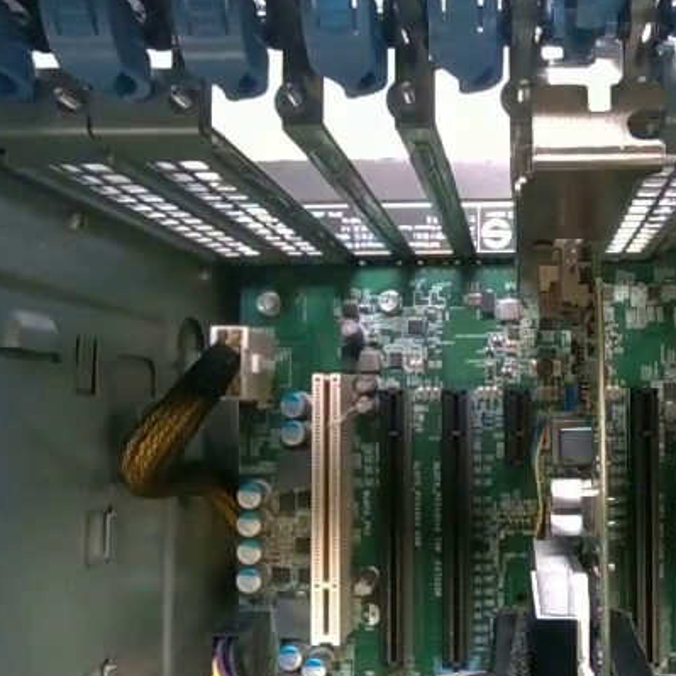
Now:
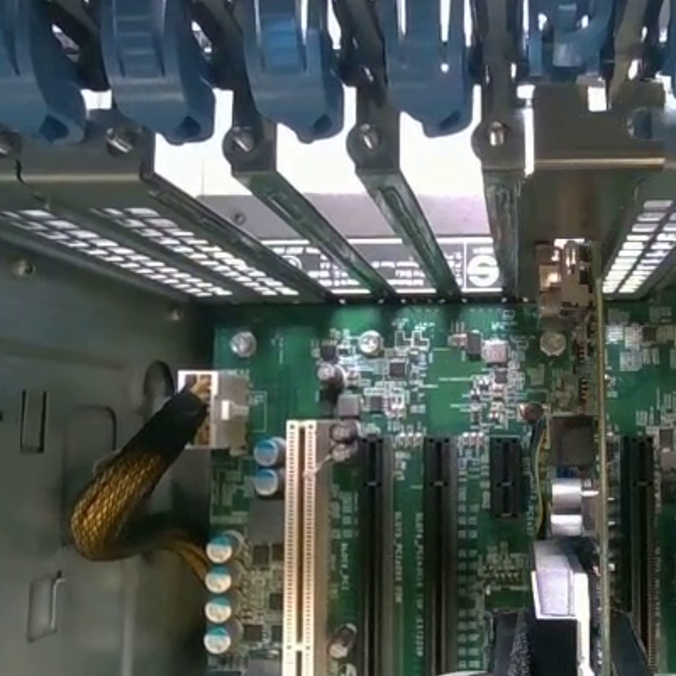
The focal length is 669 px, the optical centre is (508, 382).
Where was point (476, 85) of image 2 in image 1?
[506, 46]
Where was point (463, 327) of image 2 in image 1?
[478, 287]
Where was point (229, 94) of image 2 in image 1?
[280, 53]
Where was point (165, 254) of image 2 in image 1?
[205, 211]
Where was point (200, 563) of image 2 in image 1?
[230, 510]
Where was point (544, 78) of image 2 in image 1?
[566, 41]
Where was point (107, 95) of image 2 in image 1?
[168, 55]
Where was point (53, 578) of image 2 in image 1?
[104, 512]
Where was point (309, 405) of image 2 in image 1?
[331, 361]
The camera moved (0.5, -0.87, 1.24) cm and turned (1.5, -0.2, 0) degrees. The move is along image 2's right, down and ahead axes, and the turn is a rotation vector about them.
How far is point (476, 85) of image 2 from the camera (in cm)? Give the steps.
Same point in image 1: (506, 46)
Lens distortion: small
With the camera's turn undone = (506, 46) rotated by (-1.5, 0.2, 0) degrees = (508, 68)
Parallax in x = 508 − 476 = 32 px
Pixels from centre = 508 − 508 = 0 px
Depth = (focal length × move right − pixels from centre × move ahead) ÷ parallax = (669 × 0.5 − 0 × 1.24) ÷ 32 = (334.5 − 0) ÷ 32 = 334.5 ÷ 32 = 10.5 cm
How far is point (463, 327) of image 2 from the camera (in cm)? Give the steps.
Same point in image 1: (478, 287)
Lens distortion: small
With the camera's turn undone = (478, 287) rotated by (-1.5, 0.2, 0) degrees = (480, 305)
Parallax in y = 305 − 327 = -22 px
Pixels from centre = 305 − 382 = -77 px
Depth = (focal length × move down − pixels from centre × move ahead) ÷ parallax = (669 × (-0.87) − (-77) × 1.24) ÷ (-22) = (-582.03 − (-95.48)) ÷ (-22) = -486.55 ÷ (-22) = 22.1 cm
